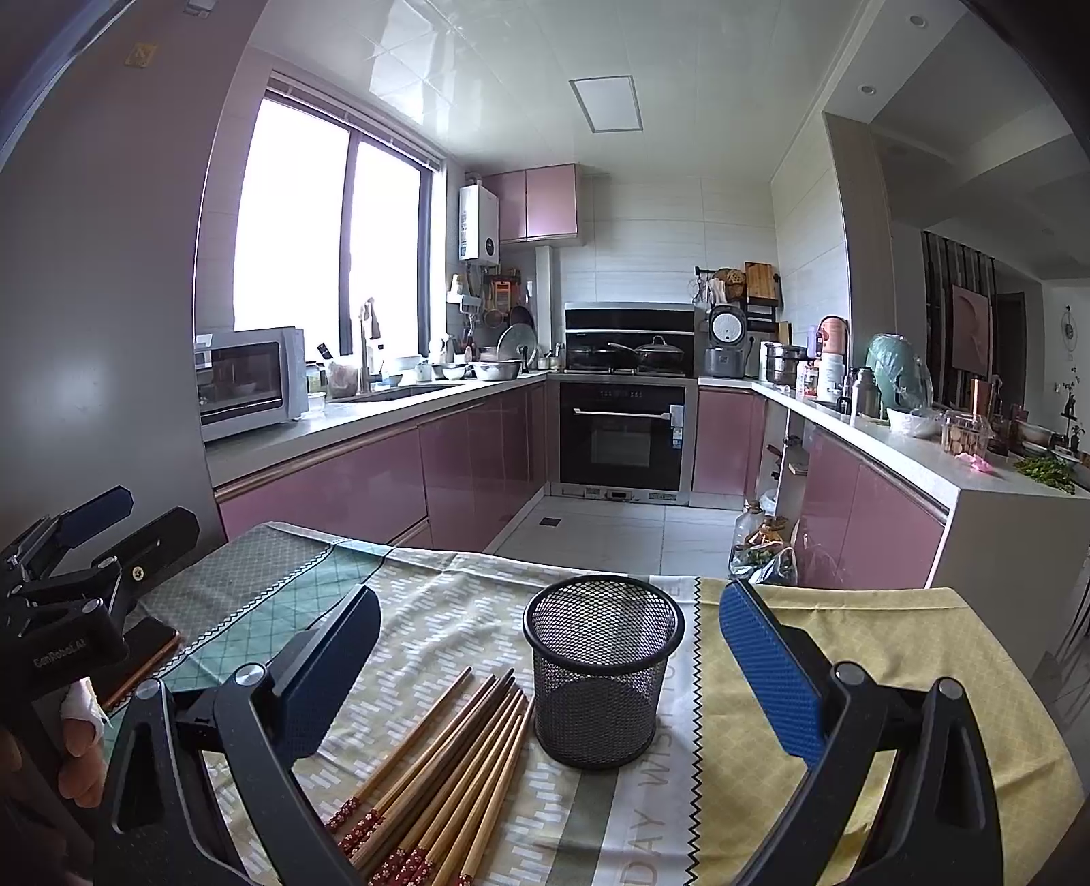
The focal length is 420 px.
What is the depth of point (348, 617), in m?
0.09
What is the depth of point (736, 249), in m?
2.43
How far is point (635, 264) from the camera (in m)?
2.67
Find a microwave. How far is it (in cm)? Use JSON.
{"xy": [251, 373], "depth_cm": 80.9}
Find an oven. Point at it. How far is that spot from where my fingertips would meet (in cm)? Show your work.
Where the fingertips would meet: pixel (550, 587), depth ≈ 12.9 cm
Oven: pixel (626, 432), depth ≈ 249.6 cm
Forward = object depth − fingertip depth = 249.6 − 12.9 = 236.7 cm
Right of the fingertips ≈ 47.6 cm
Down from the fingertips ≈ -27.5 cm
Straight-line distance = √(forward² + right² + down²) = √(236.7² + 47.6² + (-27.5)²) = 243.0 cm
